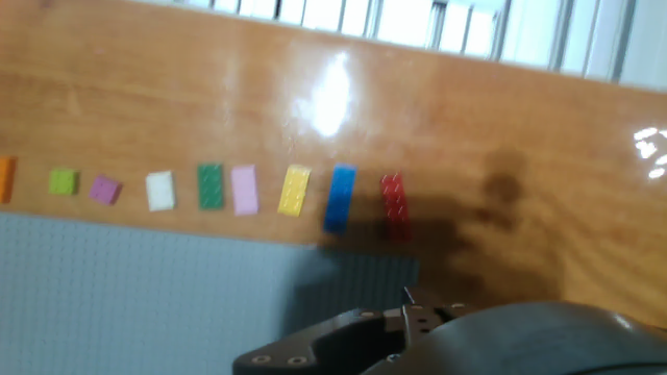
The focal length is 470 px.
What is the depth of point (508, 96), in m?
0.343
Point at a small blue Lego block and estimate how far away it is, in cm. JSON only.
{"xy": [344, 176], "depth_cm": 33.9}
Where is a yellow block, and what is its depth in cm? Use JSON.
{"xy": [293, 196], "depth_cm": 33.8}
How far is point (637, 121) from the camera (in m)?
0.347
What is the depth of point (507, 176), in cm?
34.9
